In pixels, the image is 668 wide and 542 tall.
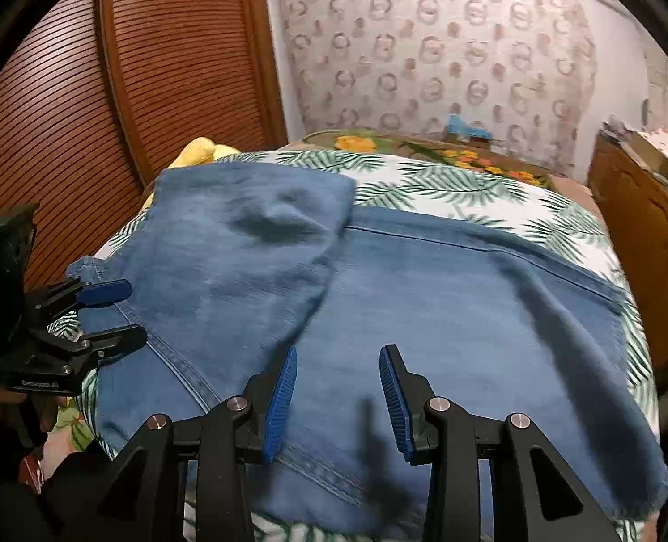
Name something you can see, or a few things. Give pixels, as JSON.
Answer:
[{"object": "bed", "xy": [452, 183]}]

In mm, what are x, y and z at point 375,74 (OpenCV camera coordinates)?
(291, -1381, 1604)

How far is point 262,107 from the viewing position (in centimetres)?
115.5

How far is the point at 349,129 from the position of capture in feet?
6.419

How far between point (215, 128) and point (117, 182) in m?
0.455

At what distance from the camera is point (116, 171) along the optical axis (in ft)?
2.137

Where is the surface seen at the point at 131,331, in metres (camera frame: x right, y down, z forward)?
(-0.154, 0.043, 0.171)

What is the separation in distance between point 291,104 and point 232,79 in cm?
116.9

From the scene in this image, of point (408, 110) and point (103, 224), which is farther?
point (408, 110)

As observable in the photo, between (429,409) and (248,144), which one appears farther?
(248,144)

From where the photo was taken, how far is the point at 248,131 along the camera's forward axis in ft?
3.680

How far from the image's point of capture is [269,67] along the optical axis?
3.647 feet

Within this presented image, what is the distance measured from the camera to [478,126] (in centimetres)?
155.8

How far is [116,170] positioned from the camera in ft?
2.129

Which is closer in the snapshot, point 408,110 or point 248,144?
point 248,144

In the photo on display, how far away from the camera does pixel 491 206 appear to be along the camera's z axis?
335 millimetres

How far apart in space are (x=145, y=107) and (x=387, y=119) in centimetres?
162.7

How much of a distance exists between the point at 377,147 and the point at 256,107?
0.607m
